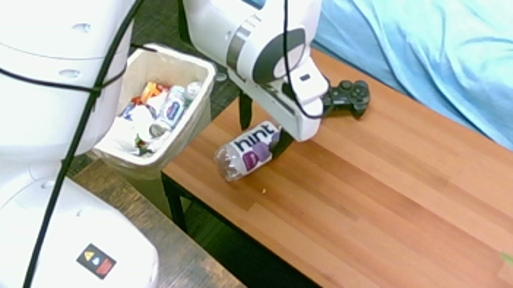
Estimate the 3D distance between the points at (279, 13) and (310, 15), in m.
0.06
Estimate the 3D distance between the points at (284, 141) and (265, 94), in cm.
9.0
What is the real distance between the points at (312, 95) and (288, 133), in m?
0.11
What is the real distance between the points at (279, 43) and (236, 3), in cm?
9.5
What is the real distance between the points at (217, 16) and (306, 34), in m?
0.13
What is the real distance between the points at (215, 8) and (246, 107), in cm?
28.0
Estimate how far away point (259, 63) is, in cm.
78.0
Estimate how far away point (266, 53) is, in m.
0.78
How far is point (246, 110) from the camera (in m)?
1.04
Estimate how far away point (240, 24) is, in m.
0.79
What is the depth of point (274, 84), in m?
0.91
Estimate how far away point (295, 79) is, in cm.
89.2
